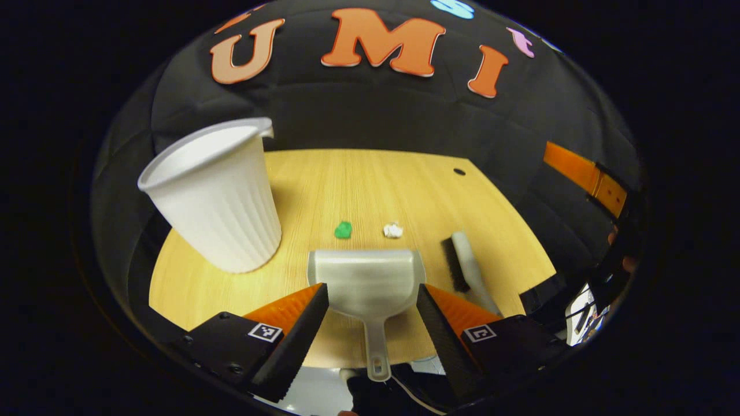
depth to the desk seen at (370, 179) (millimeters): 555
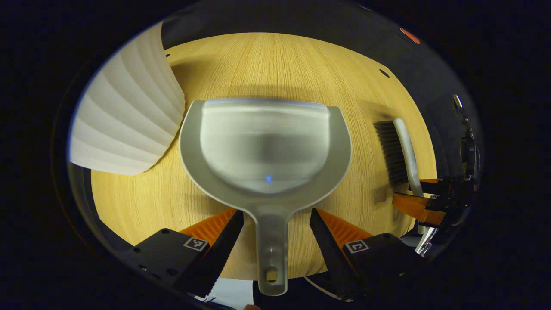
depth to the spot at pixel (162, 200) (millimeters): 133
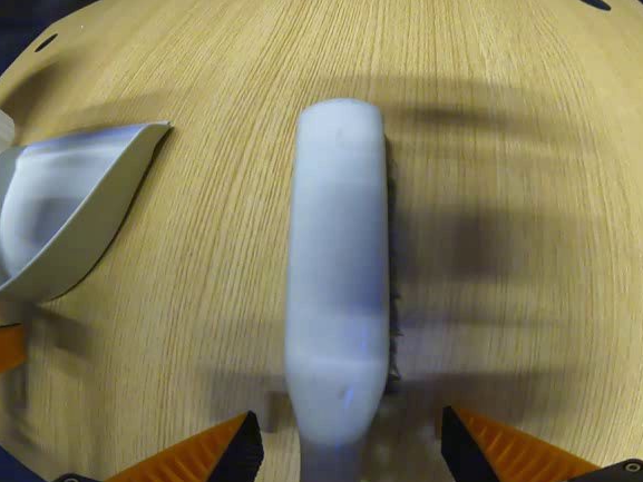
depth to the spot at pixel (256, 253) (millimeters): 157
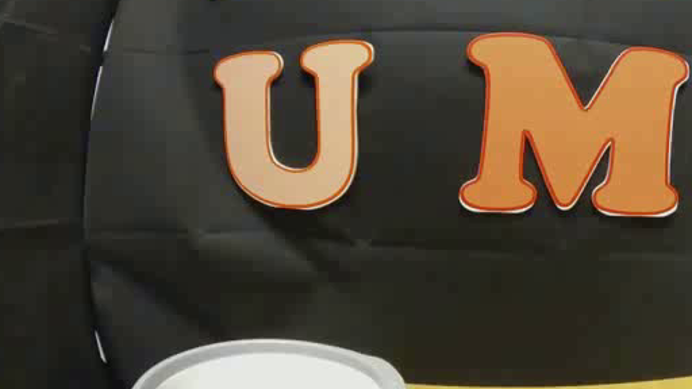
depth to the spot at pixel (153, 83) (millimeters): 803
